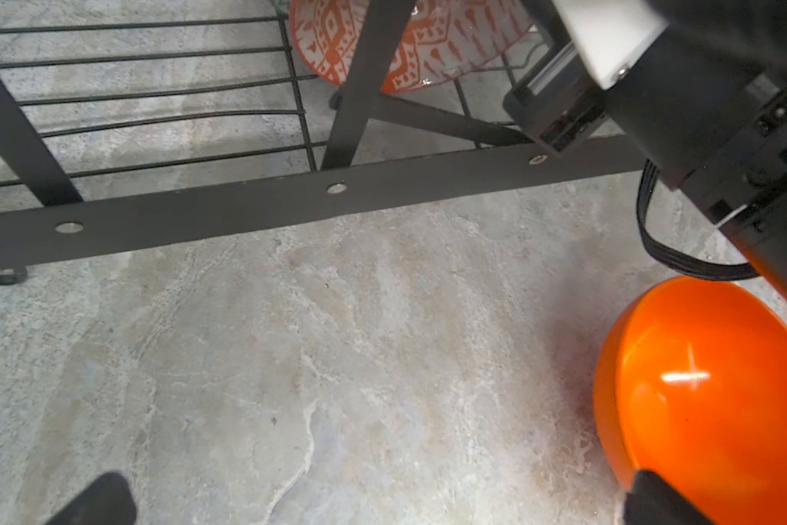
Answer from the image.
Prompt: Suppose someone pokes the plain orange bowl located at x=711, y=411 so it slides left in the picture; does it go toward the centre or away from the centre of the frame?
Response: Toward the centre.

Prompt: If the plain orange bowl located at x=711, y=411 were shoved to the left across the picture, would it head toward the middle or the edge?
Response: The middle.

